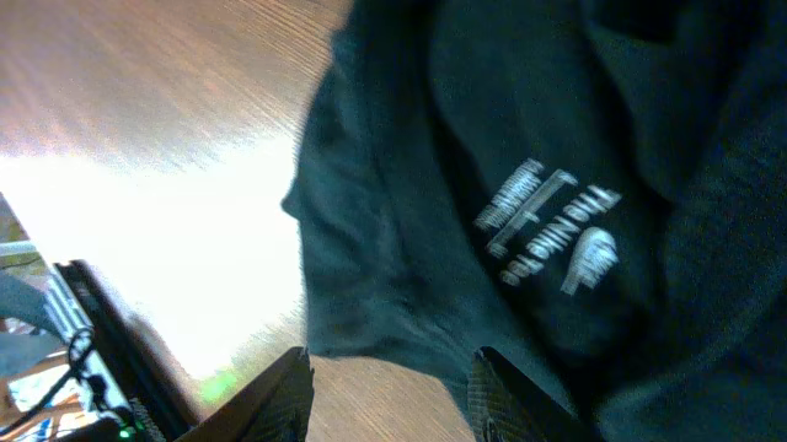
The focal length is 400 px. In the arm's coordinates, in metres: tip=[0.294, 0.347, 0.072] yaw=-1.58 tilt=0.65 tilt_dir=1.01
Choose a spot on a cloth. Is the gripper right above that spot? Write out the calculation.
Cloth: pixel (536, 201)
Where the gripper would land: (468, 310)
Gap right in the picture ≈ 0.019 m
Gap up in the picture ≈ 0.037 m
Picture right, in the arm's axes = (cos(yaw), sin(yaw)) = (cos(-1.58), sin(-1.58)) = (-0.009, -1.000)
Picture up, in the arm's axes = (-sin(yaw), cos(yaw)) = (1.000, -0.009)
Move = gap right · picture right + gap up · picture up = 0.019 · (-0.009, -1.000) + 0.037 · (1.000, -0.009) = (0.037, -0.019) m
New position = tip + move = (0.294, 0.347) + (0.037, -0.019) = (0.331, 0.328) m
Length of the move = √(0.037² + (-0.019)²) = 0.042 m
Lined up (within 0.02 m)? 0.042 ≥ 0.02, so no
